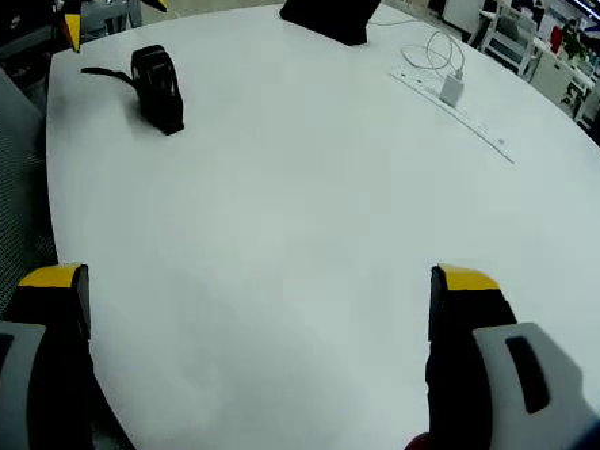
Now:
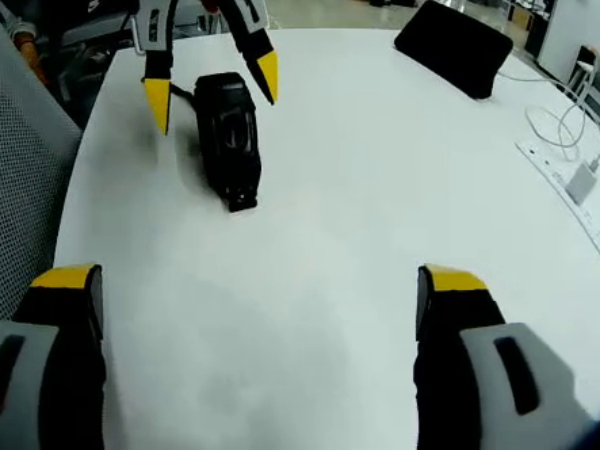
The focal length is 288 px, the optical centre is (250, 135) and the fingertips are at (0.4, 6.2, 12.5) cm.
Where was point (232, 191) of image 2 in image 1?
[165, 121]
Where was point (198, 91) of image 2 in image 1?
[133, 61]
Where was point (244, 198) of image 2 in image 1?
[174, 124]
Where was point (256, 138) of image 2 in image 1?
[177, 84]
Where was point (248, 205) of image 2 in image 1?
[178, 128]
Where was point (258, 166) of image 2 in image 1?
[180, 102]
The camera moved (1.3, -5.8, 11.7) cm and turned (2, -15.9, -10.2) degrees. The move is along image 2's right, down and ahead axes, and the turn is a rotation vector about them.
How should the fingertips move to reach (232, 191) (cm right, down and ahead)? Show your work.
In image 1: (165, 121)
Lens distortion: small
Corrected for the turn = (165, 121) rotated by (-2, 15.9, 10.2) degrees = (250, 124)
Parallax in y = 124 - 191 = -67 px
Pixels from centre = 124 - 135 = -11 px
Depth = (focal length * move down - pixels from centre * move ahead) / parallax = (288 * (-5.8) - (-11) * 11.7) / (-67) = (-1670.4 - (-128.7)) / (-67) = -1541.7 / (-67) = 23.0 cm
Right of the camera = (x - centre x) * depth / focal length = (232 - 250) * 23.0 / 288 = -1.4 cm
Down from the camera = (y - centre y) * depth / focal length = (191 - 135) * 23.0 / 288 = 4.5 cm
Offset = (right, down, depth) - fingertips = (-1.4, 4.5, 23.0) - (0.4, 6.2, 12.5) = (-1.8, -1.7, 10.5) cm
If I closed now, would that point be between the fingertips? no
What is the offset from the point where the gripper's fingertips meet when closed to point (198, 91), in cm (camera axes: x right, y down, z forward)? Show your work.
In image 1: (133, 61)
Lens distortion: too large to triangulate
Estimated depth ~ 23.4 cm
Right of the camera = (x - centre x) * depth / focal length = (198 - 250) * 23.4 / 288 = -4.2 cm
Down from the camera = (y - centre y) * depth / focal length = (91 - 135) * 23.4 / 288 = -3.6 cm
Offset = (right, down, depth) - fingertips = (-4.2, -3.6, 23.4) - (0.4, 6.2, 12.5) = (-4.6, -9.8, 10.9) cm
If I closed now, would that point be between the fingertips? no
